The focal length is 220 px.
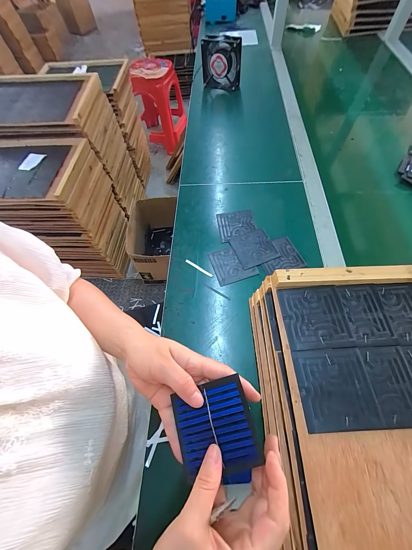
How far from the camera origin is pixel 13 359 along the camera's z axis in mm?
197

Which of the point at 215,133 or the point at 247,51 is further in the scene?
the point at 247,51

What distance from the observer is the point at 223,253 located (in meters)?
0.452

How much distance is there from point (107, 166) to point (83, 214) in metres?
0.288

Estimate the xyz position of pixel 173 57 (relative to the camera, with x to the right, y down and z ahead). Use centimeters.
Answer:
(-26.4, -175.3, 179.2)

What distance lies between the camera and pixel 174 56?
5.777ft

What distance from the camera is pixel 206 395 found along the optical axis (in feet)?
0.780

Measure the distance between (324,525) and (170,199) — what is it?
3.792 feet

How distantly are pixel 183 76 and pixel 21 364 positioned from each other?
2.331 m

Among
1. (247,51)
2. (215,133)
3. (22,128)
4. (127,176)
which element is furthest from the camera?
(127,176)

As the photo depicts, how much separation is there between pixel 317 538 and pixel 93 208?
40.68 inches

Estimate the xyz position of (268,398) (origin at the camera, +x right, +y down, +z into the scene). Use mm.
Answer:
(82, 161, 291)

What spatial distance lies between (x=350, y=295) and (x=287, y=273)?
87 mm

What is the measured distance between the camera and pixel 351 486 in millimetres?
210

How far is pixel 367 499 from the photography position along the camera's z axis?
0.677ft

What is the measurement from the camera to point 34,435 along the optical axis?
207 millimetres

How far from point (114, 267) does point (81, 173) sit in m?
0.452

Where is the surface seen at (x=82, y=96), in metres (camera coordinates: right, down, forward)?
(-0.464, -0.668, 0.830)

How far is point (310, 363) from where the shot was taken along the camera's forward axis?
25.7cm

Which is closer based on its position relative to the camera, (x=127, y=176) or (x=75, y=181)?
(x=75, y=181)

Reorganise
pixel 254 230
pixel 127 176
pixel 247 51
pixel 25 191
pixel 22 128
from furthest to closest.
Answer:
pixel 127 176
pixel 247 51
pixel 22 128
pixel 25 191
pixel 254 230

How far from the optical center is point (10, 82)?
876 mm

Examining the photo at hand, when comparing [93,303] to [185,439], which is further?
[93,303]
